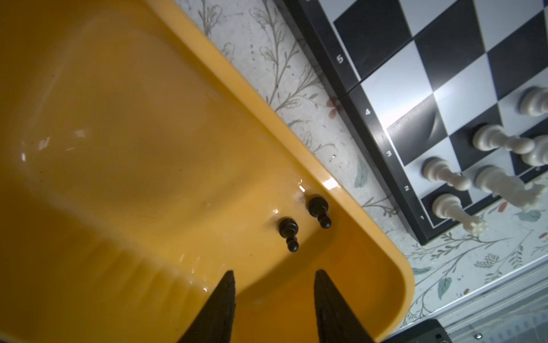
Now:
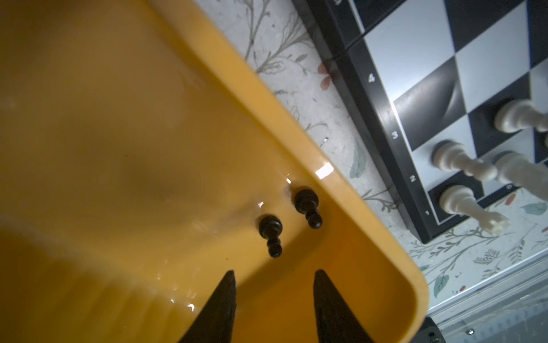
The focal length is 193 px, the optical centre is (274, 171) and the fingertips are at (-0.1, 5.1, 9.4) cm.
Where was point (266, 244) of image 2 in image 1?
[286, 241]
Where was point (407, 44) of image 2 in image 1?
[394, 87]
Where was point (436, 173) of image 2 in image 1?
[427, 184]
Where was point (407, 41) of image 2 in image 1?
[394, 85]
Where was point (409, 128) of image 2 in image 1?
[400, 148]
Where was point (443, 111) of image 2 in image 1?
[428, 134]
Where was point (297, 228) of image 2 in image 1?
[311, 229]
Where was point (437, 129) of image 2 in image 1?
[424, 148]
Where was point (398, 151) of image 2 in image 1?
[393, 166]
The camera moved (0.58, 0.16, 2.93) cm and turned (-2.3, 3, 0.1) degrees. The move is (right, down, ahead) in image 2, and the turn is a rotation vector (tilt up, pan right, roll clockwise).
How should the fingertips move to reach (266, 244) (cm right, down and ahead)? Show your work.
In image 1: (286, 241)
Lens distortion: small
With the camera's turn undone = (286, 241) rotated by (2.3, -3, -0.1) degrees = (276, 232)
Shift in y = 232 − 244 = -12 px
Pixels from centre = 232 − 171 = 61 px
Depth = (focal length × move down − pixels from centre × move ahead) / shift = (193 × 0.16 − 61 × 2.93) / (-12) = (30.88 − 178.73) / (-12) = -147.85 / (-12) = 12.3 cm
Right of the camera ≈ -0.5 cm
Down from the camera ≈ 4.3 cm
From the fingertips = (right, down, depth) − fingertips = (-0.5, 4.3, 12.3) − (-0.1, 5.1, 9.4) = (-0.4, -0.8, 2.9) cm
Between the fingers? no
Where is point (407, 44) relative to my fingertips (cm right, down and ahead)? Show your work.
In image 1: (394, 87)
Lens distortion: small
With the camera's turn undone = (394, 87) rotated by (2.3, -3, -0.1) degrees = (382, 80)
Shift in y = 80 − 44 = 36 px
Pixels from centre = 80 − 171 = -91 px
Depth = (focal length × move down − pixels from centre × move ahead) / shift = (193 × 0.16 − (-91) × 2.93) / 36 = (30.88 − (-266.63)) / 36 = 297.51 / 36 = 8.3 cm
Right of the camera ≈ 5.7 cm
Down from the camera ≈ -5.1 cm
From the fingertips = (right, down, depth) − fingertips = (5.7, -5.1, 8.3) − (-0.1, 5.1, 9.4) = (5.8, -10.2, -1.1) cm
Between the fingers? no
